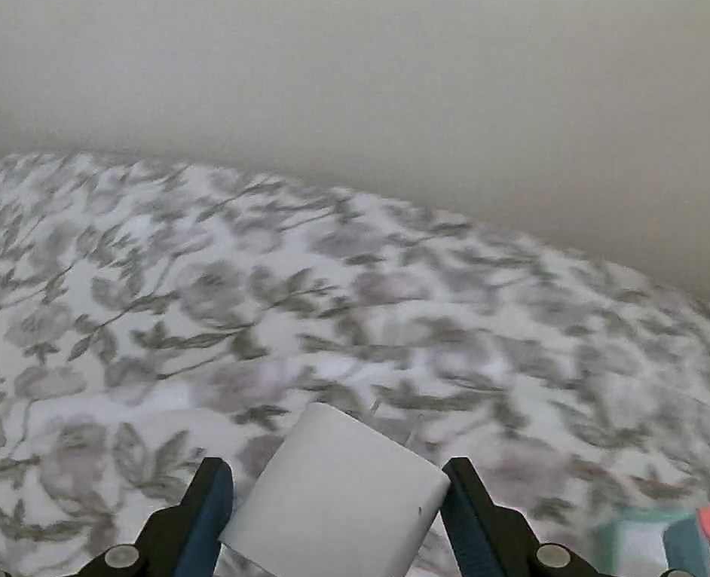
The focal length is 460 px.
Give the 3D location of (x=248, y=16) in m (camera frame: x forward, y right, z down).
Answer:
(0.441, -0.112, -0.307)

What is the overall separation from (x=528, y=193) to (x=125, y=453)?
0.47m

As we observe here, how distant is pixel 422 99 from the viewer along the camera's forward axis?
46.2cm

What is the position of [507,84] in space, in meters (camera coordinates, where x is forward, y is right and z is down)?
(0.428, 0.157, -0.214)

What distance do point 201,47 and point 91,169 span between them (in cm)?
22.3

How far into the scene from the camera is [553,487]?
0.928 feet

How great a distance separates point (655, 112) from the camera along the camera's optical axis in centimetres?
39.1

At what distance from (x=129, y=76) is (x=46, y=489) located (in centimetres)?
50.1

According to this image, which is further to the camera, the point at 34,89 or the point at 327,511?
the point at 34,89

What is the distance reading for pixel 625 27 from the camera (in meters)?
0.35

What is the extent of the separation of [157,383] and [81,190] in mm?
343

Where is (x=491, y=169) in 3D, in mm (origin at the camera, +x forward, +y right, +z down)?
(487, 150, -134)

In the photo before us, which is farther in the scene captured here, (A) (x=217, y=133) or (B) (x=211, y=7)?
(A) (x=217, y=133)

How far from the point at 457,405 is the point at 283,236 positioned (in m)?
0.23

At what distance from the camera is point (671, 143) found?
403mm

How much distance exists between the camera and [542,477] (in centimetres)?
28.9

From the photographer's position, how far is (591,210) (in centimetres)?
47.9

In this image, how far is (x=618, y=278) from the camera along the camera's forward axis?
1.503ft

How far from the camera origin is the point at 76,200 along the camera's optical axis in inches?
19.15

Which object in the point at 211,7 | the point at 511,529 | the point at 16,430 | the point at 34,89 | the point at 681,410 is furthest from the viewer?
the point at 34,89

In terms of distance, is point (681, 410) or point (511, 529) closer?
point (511, 529)

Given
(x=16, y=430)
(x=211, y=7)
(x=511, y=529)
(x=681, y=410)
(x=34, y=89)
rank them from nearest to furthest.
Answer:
(x=511, y=529) < (x=16, y=430) < (x=681, y=410) < (x=211, y=7) < (x=34, y=89)

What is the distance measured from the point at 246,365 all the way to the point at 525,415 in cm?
21.2
